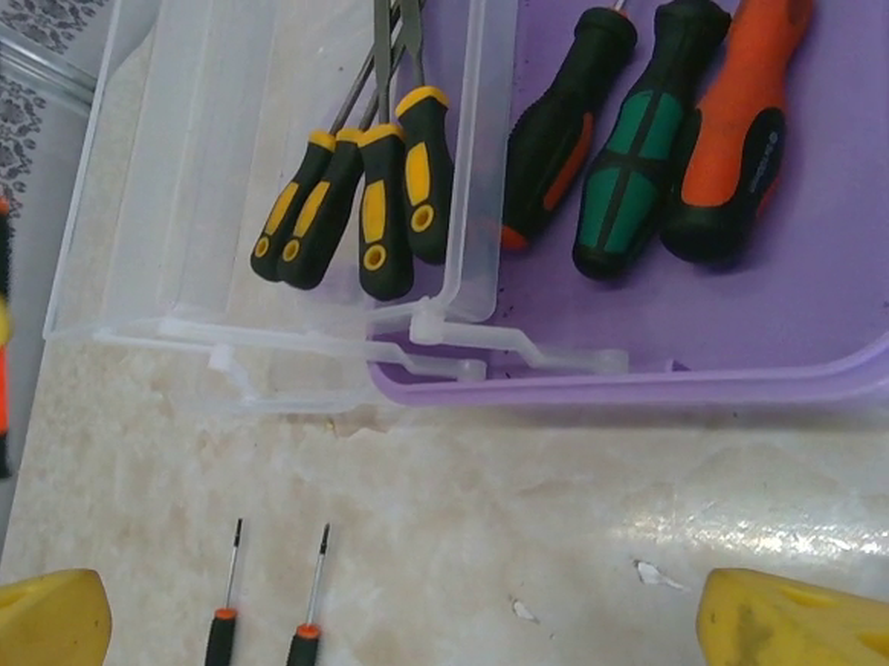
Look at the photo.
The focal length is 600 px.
After mirroring the image top-to-bottom, on which side of the gripper, right or left, would the black-orange screwdriver at (733, 136) sit? Answer: Right.
Looking from the camera, on which side of the black-and-orange screwdriver at (303, 656) would you fail to find the black-orange screwdriver at (733, 136), right or left? Answer: Left.
If a cord tied at the lens exactly reached the black-orange screwdriver at (733, 136), would it be too short for the thin shaft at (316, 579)? Answer: Yes.
Suppose a cable pulls the black-orange screwdriver at (733, 136) and the thin shaft toward the lens at the same speed. Does the thin shaft arrive first? Answer: No.
If a wipe transition reveals the image starting from the right edge, is the gripper revealed before or after the thin shaft? Answer: Before.
